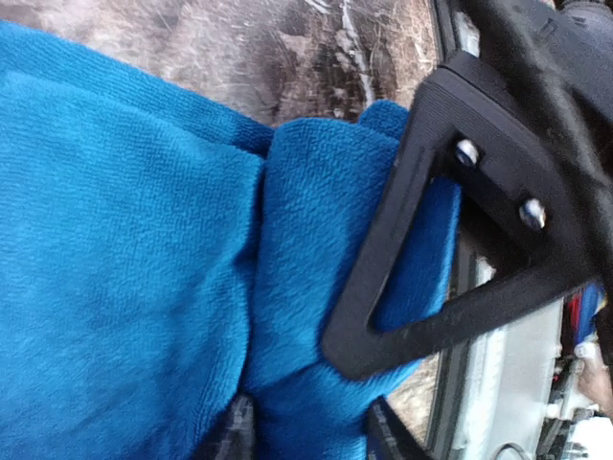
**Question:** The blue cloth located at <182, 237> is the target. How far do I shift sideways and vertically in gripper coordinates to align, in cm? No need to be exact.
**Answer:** 3 cm left, then 5 cm up

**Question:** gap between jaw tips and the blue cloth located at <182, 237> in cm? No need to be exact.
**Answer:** 6 cm

